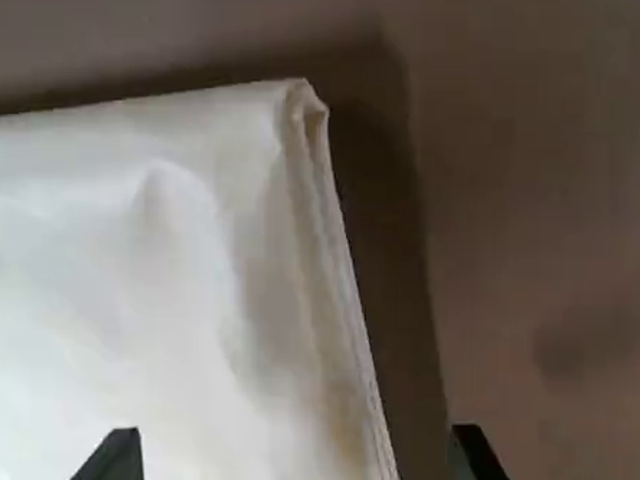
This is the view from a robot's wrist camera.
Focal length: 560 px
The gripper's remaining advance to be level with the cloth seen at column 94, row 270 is 0.02 meters.
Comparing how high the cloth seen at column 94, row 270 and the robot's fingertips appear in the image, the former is higher.
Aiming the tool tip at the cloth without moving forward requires 0.07 meters to the left and 0.04 meters up.
